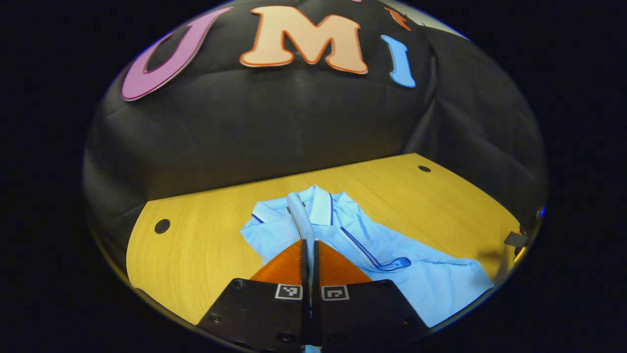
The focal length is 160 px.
<question>Check whether the camera can see a wooden bench. (Y/N)</question>
<answer>Y.</answer>
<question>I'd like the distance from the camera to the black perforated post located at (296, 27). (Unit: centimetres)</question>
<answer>No black perforated post visible.</answer>
